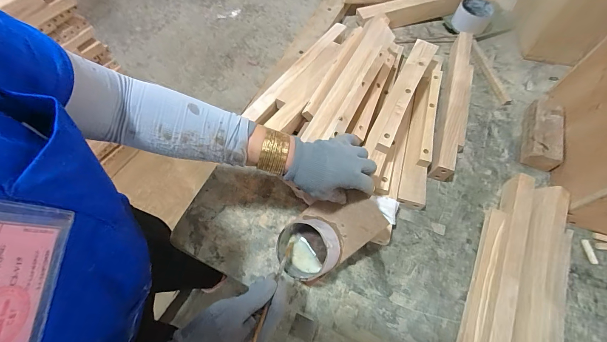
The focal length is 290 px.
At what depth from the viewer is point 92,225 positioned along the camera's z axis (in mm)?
230

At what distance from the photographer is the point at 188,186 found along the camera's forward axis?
4.150 feet

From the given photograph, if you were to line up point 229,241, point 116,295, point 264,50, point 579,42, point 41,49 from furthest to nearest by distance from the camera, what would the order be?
point 264,50 > point 579,42 > point 229,241 > point 116,295 > point 41,49

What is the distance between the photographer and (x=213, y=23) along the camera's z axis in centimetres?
200.1

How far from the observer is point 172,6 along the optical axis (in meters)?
2.12

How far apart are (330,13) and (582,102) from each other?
551mm

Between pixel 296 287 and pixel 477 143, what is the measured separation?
1.502ft

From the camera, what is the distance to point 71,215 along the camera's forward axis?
207 mm

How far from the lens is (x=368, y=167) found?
0.39 m

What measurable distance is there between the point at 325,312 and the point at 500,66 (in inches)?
27.25

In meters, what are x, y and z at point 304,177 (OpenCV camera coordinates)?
(0.001, 0.008, 0.357)

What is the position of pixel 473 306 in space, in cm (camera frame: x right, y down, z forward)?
(25.1, 20.0, 42.4)

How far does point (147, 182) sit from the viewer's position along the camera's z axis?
1.25 m

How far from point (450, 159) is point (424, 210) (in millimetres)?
102

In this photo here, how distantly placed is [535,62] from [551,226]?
0.45 metres

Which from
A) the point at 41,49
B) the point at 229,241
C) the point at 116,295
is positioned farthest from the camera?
the point at 229,241

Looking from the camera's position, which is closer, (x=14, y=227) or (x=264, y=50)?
(x=14, y=227)

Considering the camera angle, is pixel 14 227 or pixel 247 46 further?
pixel 247 46

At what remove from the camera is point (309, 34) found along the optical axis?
66.8cm

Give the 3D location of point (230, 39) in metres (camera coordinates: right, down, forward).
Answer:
(-0.485, -0.868, 1.897)

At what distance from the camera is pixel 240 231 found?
490mm

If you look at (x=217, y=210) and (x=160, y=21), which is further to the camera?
(x=160, y=21)

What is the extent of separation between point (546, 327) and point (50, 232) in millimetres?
577
